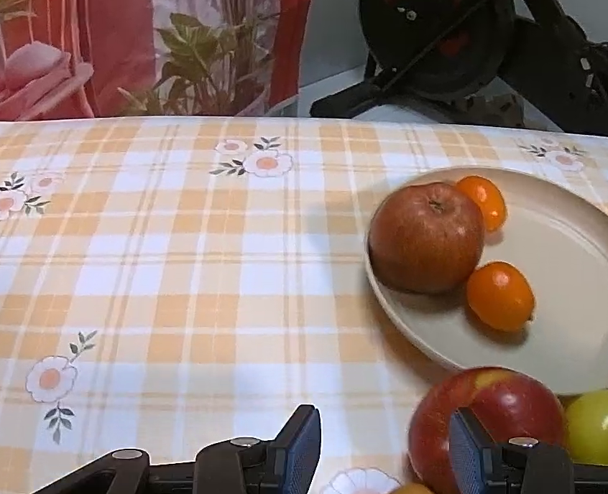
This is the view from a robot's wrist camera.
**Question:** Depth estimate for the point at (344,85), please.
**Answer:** ~1599 millimetres

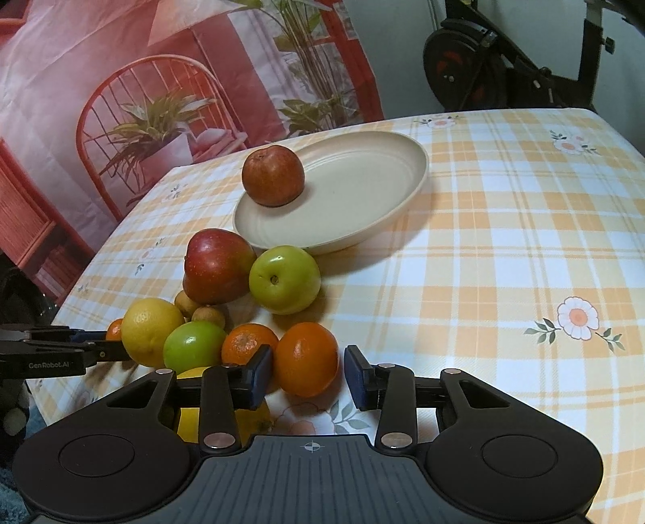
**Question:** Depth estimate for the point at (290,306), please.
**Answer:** ~194 millimetres

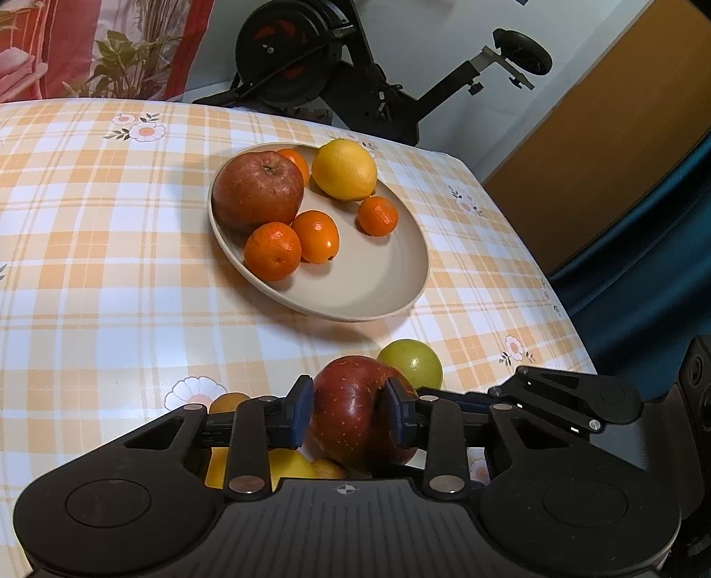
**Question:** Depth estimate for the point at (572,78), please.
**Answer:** ~926 millimetres

